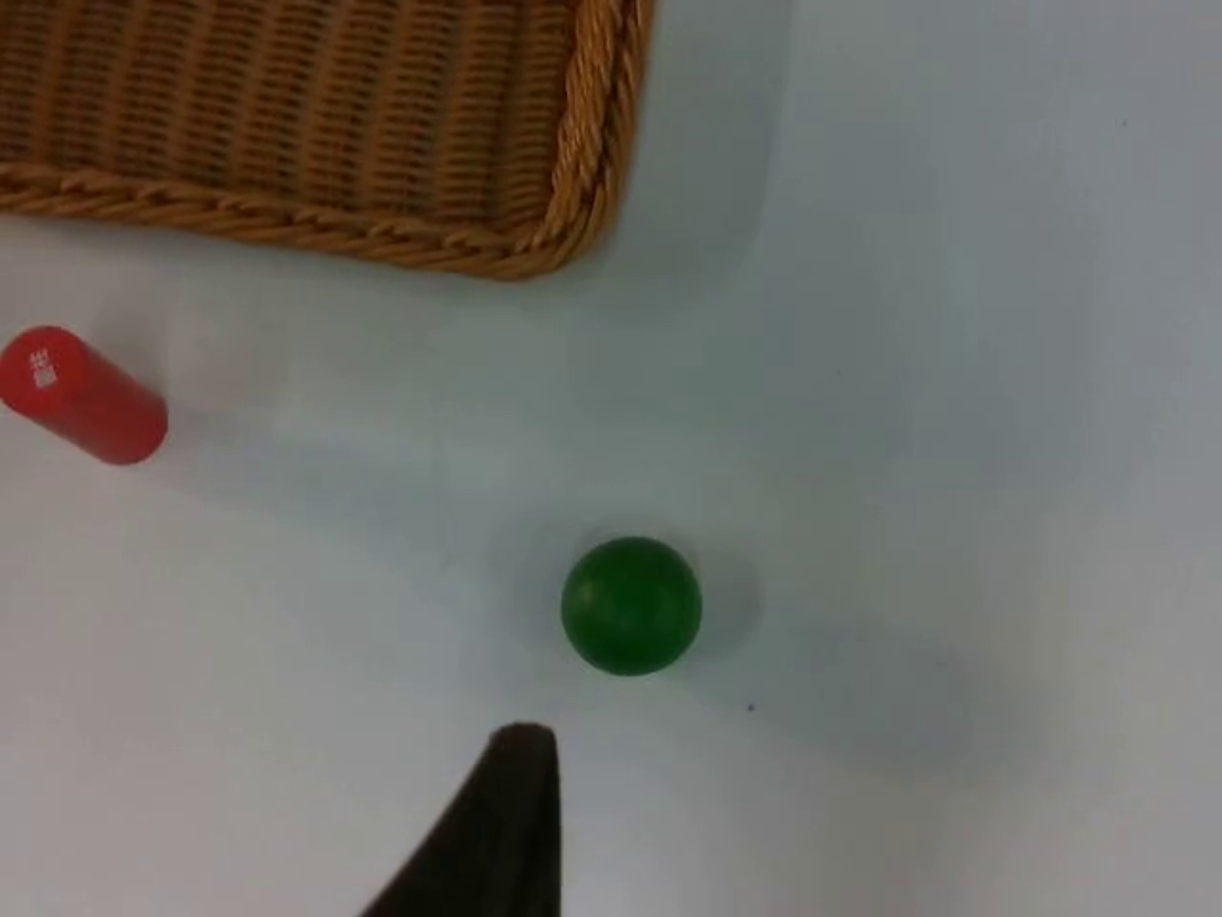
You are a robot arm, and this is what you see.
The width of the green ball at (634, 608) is 4 centimeters.
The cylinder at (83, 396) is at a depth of 36 centimeters.
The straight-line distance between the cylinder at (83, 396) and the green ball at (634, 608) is 18 centimeters.
